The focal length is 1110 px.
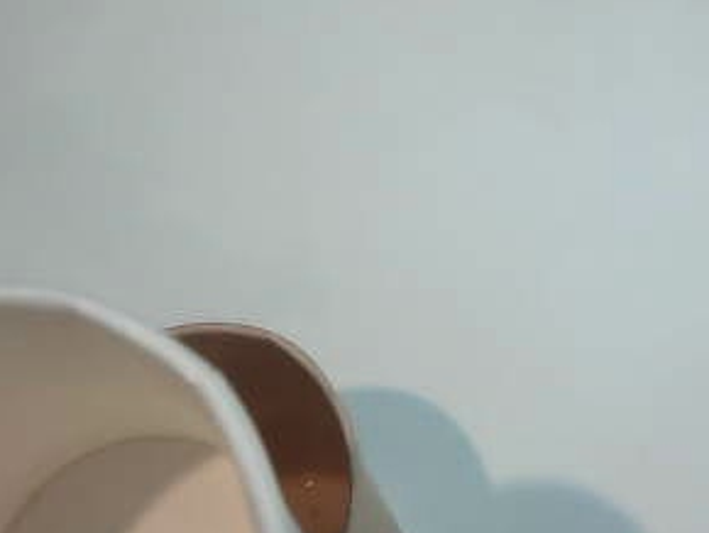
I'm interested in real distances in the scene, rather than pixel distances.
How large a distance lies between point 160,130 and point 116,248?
45 millimetres

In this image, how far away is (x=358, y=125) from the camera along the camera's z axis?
0.368 m

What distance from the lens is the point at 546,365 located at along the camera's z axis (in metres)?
0.319

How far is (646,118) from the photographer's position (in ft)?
1.119

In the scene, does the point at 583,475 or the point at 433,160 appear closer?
the point at 583,475

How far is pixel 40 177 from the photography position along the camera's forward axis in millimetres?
393

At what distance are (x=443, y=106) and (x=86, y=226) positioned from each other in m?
0.127

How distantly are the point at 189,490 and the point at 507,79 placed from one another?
21.4 centimetres

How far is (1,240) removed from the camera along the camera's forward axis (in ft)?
1.269

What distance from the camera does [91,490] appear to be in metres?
0.186

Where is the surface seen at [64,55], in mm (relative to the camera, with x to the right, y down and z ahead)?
(-108, -79, 414)

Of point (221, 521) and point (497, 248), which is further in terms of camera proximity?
point (497, 248)

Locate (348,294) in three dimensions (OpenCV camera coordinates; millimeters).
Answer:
(-2, 9, 344)

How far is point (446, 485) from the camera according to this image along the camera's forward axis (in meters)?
0.313

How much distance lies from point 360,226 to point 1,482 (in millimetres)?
186

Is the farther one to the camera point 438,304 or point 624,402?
point 438,304

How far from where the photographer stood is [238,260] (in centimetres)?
35.9

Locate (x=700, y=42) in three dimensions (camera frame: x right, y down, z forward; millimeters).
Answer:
(110, -71, 347)

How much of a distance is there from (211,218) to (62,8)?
120mm

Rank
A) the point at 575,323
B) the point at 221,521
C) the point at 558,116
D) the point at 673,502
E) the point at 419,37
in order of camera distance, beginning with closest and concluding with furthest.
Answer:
1. the point at 221,521
2. the point at 673,502
3. the point at 575,323
4. the point at 558,116
5. the point at 419,37

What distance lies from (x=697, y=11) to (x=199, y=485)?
0.804ft

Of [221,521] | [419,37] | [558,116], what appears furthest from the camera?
[419,37]

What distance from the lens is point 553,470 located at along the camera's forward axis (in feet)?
1.007
